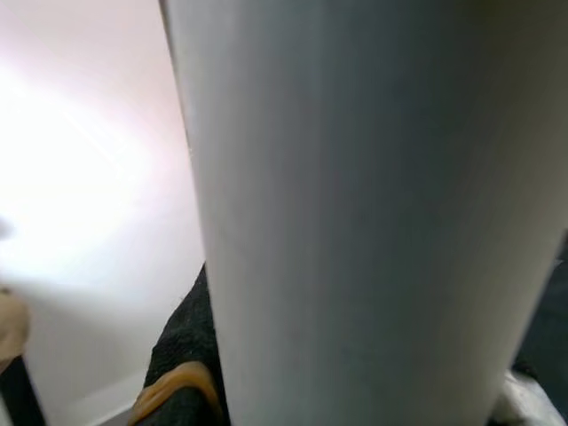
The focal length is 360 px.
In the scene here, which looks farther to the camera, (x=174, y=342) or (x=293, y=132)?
(x=174, y=342)

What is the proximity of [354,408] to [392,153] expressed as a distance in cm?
4.2

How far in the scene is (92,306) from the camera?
2.739 feet

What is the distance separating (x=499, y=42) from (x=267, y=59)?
2.4 centimetres

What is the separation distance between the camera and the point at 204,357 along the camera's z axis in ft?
0.212

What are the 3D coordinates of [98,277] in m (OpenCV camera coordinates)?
(-0.427, 0.151, 0.825)

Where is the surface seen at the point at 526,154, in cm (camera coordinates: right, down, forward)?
(2.8, -0.7, 4.1)

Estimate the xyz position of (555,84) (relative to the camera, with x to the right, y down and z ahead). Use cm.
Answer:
(3.1, -1.5, 4.1)

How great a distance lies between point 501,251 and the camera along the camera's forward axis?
5.5 cm

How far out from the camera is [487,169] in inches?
1.66

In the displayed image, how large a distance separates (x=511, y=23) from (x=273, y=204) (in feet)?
0.105

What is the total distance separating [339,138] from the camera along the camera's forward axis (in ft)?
0.134

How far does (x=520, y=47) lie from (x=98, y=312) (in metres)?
0.961

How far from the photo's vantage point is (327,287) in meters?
0.047

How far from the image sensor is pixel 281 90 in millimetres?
40

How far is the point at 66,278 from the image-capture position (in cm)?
80.7

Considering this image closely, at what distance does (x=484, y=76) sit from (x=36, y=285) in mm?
961

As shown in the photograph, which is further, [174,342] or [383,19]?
[174,342]

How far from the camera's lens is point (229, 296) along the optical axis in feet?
0.198

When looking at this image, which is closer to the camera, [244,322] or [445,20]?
[445,20]
